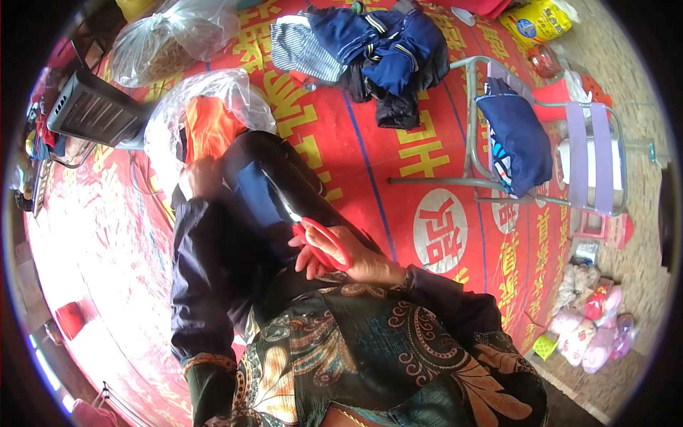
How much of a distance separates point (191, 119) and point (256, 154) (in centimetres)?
49.1

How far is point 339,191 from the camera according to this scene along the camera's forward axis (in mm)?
836

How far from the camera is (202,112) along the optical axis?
1.813 ft

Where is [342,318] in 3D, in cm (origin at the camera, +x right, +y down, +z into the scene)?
(-0.3, 12.0, 23.7)

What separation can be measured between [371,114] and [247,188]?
2.203ft

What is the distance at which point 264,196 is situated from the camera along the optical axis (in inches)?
11.92

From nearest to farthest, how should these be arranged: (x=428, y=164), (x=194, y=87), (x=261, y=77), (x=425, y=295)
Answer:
(x=425, y=295) → (x=194, y=87) → (x=261, y=77) → (x=428, y=164)

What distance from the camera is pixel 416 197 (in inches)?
34.87

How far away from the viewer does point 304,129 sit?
2.560 ft

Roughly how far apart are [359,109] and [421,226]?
56.6cm

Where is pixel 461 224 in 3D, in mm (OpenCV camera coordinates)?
(573, 35, 970)

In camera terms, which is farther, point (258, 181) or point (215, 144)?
point (215, 144)

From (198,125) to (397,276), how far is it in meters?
0.726

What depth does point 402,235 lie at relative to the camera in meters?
0.906

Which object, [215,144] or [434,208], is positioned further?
[434,208]

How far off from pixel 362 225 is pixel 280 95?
61.2 centimetres

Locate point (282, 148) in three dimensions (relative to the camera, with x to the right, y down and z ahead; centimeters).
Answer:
(-11.7, -12.8, 38.6)

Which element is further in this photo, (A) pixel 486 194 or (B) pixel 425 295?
(A) pixel 486 194

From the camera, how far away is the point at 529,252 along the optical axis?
122.2 cm

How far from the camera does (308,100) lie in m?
0.766

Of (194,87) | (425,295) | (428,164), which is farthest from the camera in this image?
(428,164)

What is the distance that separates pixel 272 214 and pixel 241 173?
0.274 ft

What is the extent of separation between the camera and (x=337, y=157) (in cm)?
80.7
